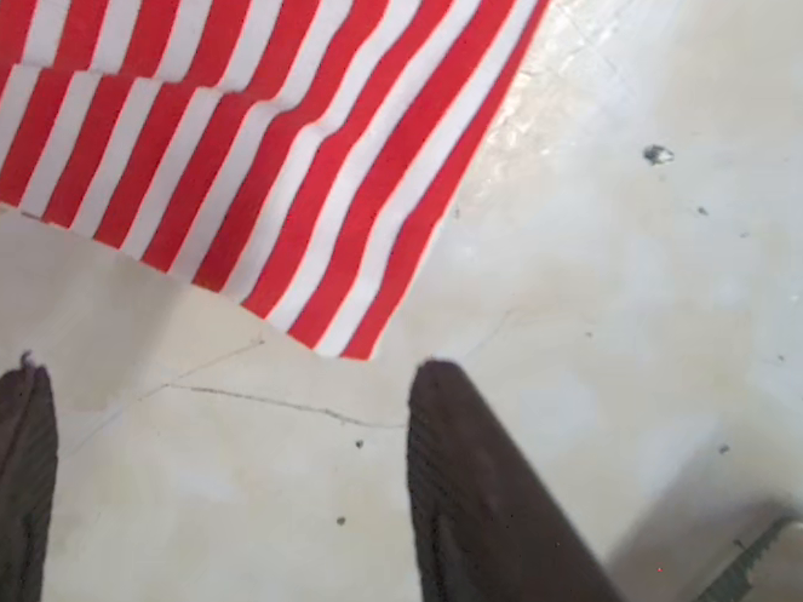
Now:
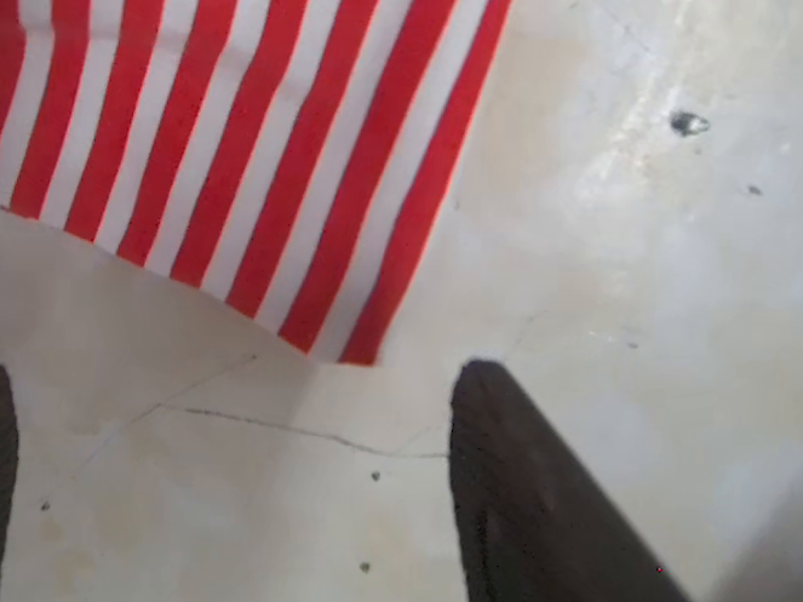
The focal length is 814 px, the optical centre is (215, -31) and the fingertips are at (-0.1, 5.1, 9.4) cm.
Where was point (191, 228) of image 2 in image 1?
[216, 241]
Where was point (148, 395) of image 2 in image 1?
[155, 376]
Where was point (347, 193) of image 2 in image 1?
[358, 212]
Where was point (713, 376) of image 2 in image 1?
[649, 359]
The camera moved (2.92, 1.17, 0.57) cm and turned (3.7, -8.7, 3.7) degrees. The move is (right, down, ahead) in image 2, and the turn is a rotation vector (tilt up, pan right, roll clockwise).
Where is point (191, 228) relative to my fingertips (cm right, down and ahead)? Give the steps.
Match in image 1: (216, 241)
Lens distortion: small
With the camera's turn undone = (216, 241) rotated by (-3.7, 8.7, -3.7) degrees = (362, 300)
Shift in x = 362 − 191 = 171 px
Pixels from centre = 362 − 215 = 147 px
Depth = (focal length × move right − pixels from centre × move ahead) / shift = (814 × 2.92 − 147 × 0.57) / 171 = (2376.88 − 83.79) / 171 = 2293.09 / 171 = 13.4 cm
Right of the camera ≈ -0.4 cm
Down from the camera ≈ 4.0 cm
From the fingertips = (right, down, depth) − fingertips = (-0.4, 4.0, 13.4) − (-0.1, 5.1, 9.4) = (-0.3, -1.1, 4.0) cm
Between the fingers? no
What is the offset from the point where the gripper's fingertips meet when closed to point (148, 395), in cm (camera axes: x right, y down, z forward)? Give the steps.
Match in image 1: (155, 376)
Lens distortion: small
With the camera's turn undone = (155, 376) rotated by (-3.7, 8.7, -3.7) degrees = (308, 444)
Shift in x = 308 − 148 = 160 px
Pixels from centre = 308 − 215 = 93 px
Depth = (focal length × move right − pixels from centre × move ahead) / shift = (814 × 2.92 − 93 × 0.57) / 160 = (2376.88 − 53.01) / 160 = 2323.87 / 160 = 14.5 cm
Right of the camera ≈ -1.2 cm
Down from the camera ≈ 7.2 cm
From the fingertips = (right, down, depth) − fingertips = (-1.2, 7.2, 14.5) − (-0.1, 5.1, 9.4) = (-1.1, 2.1, 5.1) cm
Between the fingers? no
